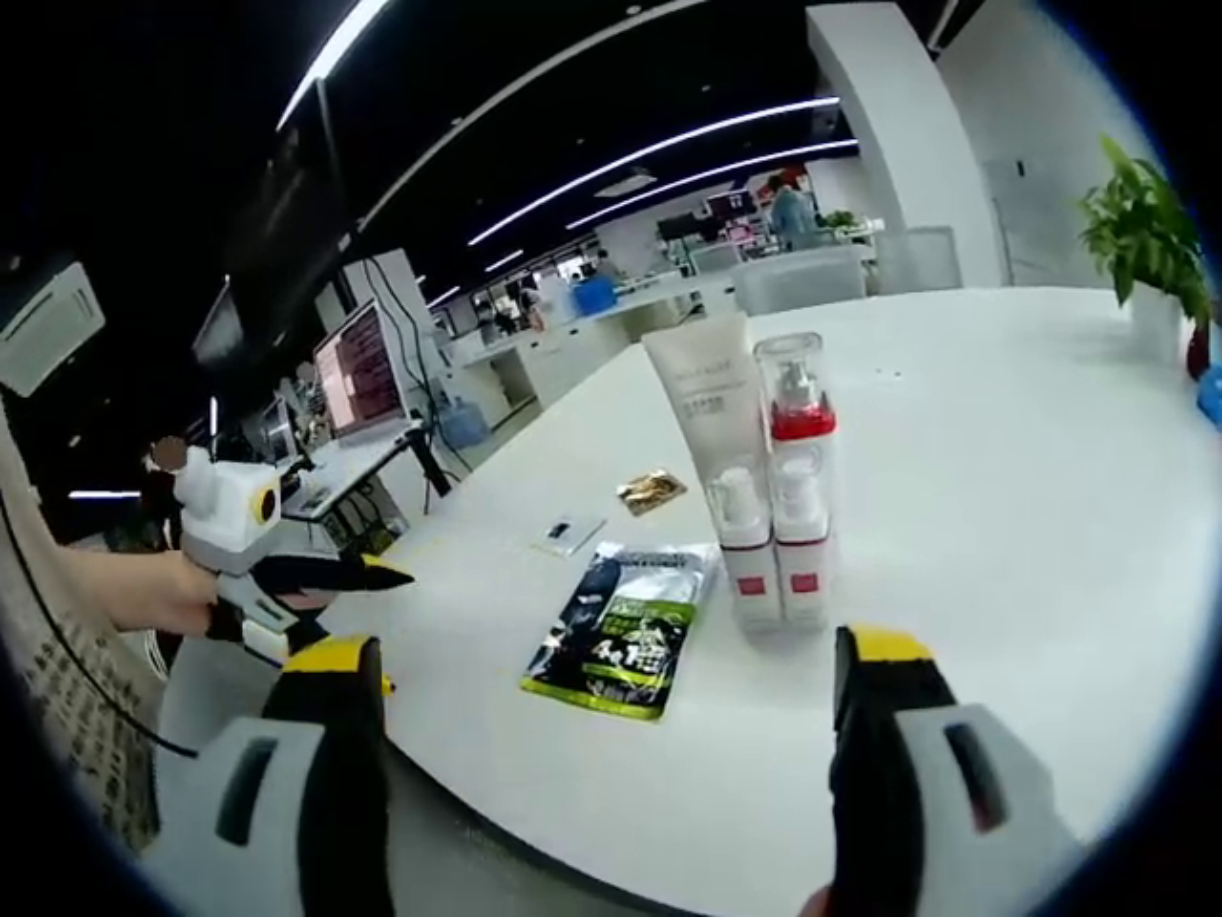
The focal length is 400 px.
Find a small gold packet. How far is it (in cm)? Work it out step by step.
Position in the image: (655, 488)
Endpoints: (625, 503), (675, 478)
Span in pixels = sqrt((675 - 625)^2 + (503 - 478)^2) = 56 px
Actual span: about 6.2 cm
Distance from the camera = focal length * actual span / span in pixels = 400 * 6.2 / 56 = 44.3 cm
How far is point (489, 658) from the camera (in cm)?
29.4
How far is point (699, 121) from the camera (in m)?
3.23
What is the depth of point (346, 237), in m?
0.40
